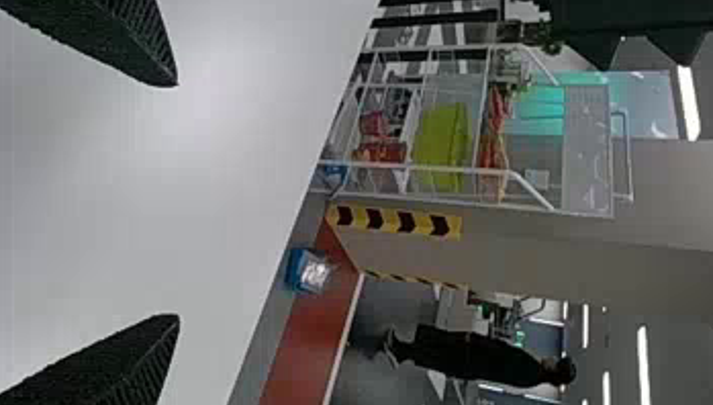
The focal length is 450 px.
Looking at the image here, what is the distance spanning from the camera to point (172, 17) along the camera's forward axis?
16.23 inches

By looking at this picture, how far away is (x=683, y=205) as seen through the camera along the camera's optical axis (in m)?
2.125

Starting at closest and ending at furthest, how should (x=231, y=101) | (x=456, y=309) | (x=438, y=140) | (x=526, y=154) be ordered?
(x=231, y=101) < (x=438, y=140) < (x=526, y=154) < (x=456, y=309)

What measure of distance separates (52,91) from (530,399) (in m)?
13.989

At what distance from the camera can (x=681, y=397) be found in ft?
14.253

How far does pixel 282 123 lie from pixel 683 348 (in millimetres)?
5353

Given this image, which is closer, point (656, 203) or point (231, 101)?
point (231, 101)

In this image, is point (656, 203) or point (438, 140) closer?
point (438, 140)

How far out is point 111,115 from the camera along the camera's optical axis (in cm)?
36.1

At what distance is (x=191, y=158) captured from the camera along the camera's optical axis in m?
0.453

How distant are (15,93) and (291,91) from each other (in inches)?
14.48

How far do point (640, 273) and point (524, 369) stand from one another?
2.471 m

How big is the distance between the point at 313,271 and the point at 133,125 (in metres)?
2.003

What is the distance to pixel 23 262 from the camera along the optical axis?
0.306 meters

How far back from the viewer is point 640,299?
98.40 inches

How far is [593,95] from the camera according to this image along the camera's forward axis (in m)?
2.049

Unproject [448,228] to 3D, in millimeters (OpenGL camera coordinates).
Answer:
(504, -140, -2437)

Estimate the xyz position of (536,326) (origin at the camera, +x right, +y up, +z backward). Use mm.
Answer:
(4687, -3223, -11545)

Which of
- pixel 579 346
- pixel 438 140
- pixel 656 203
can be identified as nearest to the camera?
pixel 438 140

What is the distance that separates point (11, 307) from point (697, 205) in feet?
8.537

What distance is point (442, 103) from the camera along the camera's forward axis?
2.491 m

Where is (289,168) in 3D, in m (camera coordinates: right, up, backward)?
(-0.097, 0.048, -0.637)

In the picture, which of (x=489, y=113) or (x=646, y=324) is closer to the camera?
(x=489, y=113)
